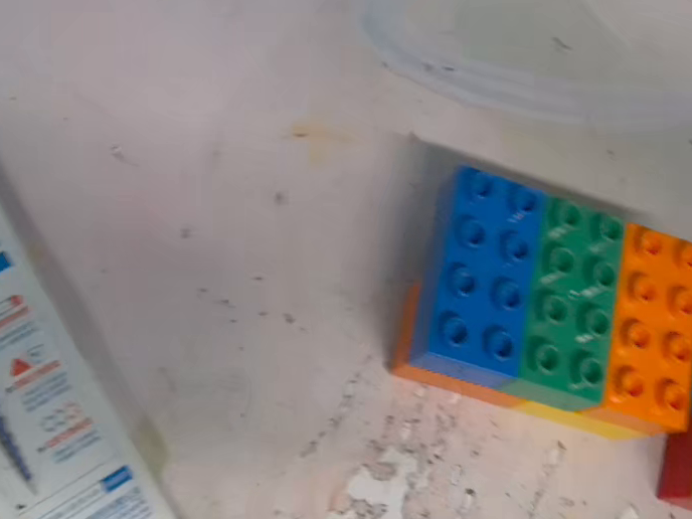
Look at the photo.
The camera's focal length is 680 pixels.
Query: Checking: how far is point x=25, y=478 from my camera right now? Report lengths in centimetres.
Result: 20.3 cm.
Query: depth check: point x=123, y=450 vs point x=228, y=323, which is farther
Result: Point x=228, y=323.
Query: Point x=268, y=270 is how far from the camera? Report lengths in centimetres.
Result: 25.6 cm.
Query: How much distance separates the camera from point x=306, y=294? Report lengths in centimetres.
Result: 25.7 cm.
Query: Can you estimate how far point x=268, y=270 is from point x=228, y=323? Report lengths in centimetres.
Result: 2.4 cm.
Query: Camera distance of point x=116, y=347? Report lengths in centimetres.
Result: 23.4 cm.
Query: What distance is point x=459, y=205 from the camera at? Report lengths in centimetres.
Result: 24.2 cm.
